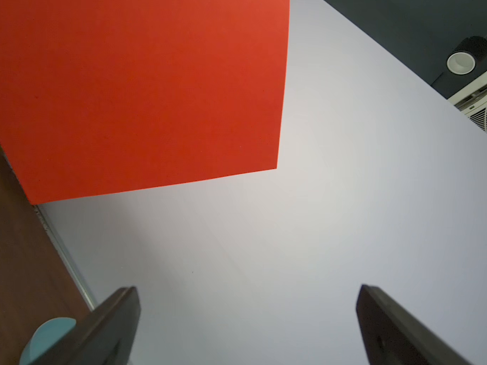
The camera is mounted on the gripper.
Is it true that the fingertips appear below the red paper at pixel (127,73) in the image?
yes
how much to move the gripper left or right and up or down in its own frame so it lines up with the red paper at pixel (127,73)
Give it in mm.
left by 70 mm and up by 70 mm
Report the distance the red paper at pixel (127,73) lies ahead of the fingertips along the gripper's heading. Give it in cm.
9.3 cm
